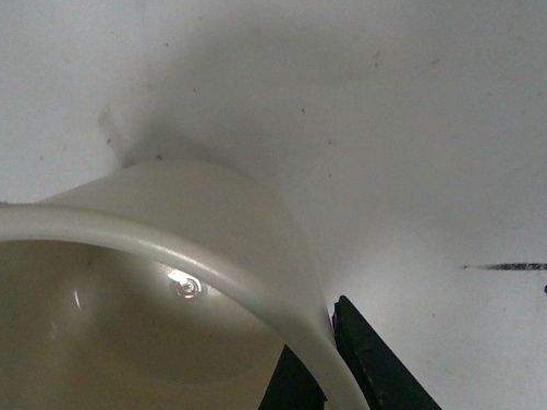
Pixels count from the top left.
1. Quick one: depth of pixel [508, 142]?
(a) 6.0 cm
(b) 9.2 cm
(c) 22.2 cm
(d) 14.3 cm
d
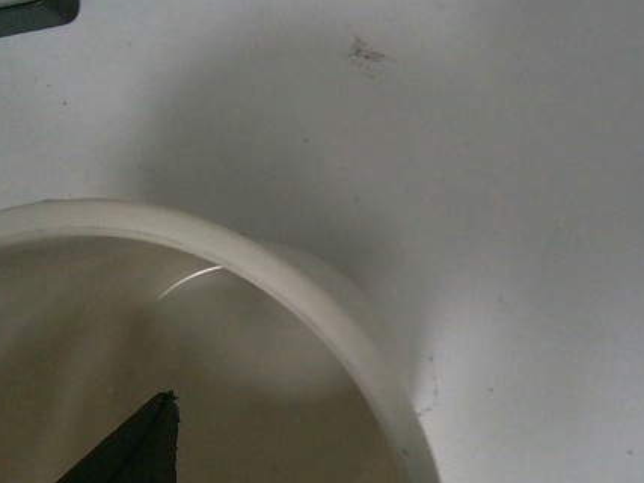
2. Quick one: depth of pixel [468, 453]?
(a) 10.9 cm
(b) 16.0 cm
b
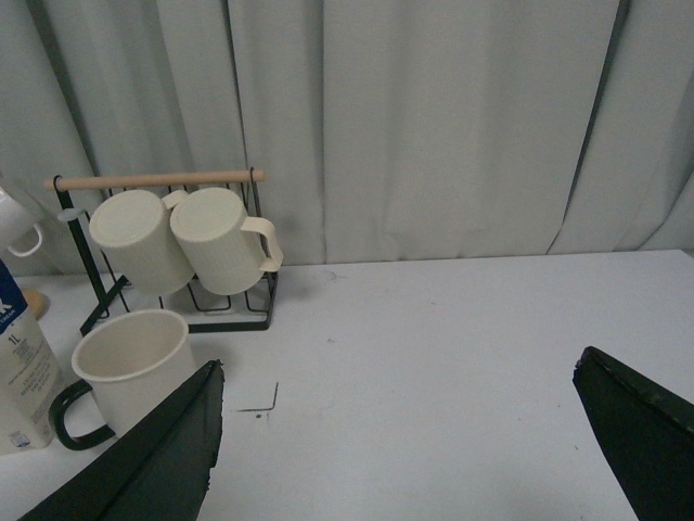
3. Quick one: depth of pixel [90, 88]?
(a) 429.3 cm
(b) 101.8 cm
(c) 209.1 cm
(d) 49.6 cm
d
